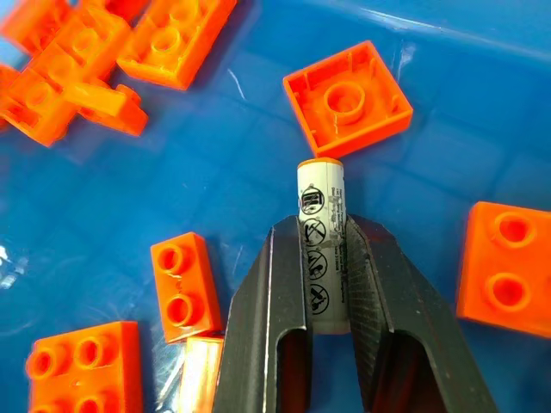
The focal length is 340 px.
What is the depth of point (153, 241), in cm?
12.6
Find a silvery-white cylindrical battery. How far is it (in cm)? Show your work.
Pixel: (322, 214)
Endpoints: (320, 158), (327, 333)
Apparent size = sqrt((327 - 320)**2 + (333 - 158)**2) = 175 px
Physical size ~ 5.0 cm
Distance from the camera = focal length * physical size / apparent size = 340 * 5.0 / 175 = 9.7 cm
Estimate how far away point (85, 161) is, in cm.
14.7
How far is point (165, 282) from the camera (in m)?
0.109
